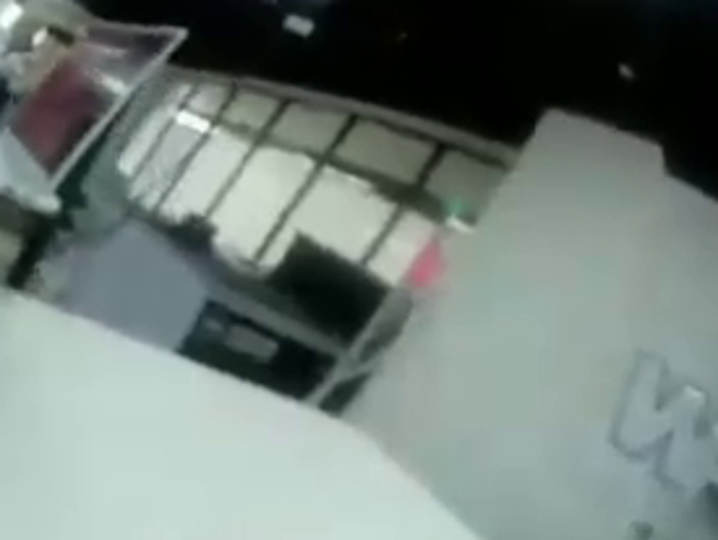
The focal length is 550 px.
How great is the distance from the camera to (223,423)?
685mm

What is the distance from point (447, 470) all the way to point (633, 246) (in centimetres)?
152.6

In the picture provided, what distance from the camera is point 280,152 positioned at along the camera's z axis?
4.790 metres

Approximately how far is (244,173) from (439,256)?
235.1 centimetres

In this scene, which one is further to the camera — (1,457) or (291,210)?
(291,210)

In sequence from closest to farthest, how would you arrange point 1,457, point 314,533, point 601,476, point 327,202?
point 1,457 < point 314,533 < point 601,476 < point 327,202

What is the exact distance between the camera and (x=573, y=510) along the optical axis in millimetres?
2261

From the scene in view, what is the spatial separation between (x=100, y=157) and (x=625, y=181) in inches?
111.70

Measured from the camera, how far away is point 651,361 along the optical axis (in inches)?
93.91

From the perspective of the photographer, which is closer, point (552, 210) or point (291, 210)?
point (552, 210)

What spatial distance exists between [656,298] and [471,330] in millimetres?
1018

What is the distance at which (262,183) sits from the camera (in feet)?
15.518

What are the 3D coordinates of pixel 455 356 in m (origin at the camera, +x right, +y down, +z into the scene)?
(0.524, 0.450, 2.927)

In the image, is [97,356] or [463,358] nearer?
[97,356]

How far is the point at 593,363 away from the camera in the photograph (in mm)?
2520

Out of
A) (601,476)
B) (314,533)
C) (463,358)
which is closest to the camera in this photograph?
(314,533)

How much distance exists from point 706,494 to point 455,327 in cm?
158.6

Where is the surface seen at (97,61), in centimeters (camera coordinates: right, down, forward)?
(-33.8, -29.9, 65.8)

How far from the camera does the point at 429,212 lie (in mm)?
3828

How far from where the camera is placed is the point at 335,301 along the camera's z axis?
357.4 centimetres

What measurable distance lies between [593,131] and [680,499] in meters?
2.066

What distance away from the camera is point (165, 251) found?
2338mm

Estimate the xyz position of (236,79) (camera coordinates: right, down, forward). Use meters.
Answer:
(-1.182, -1.987, 5.357)
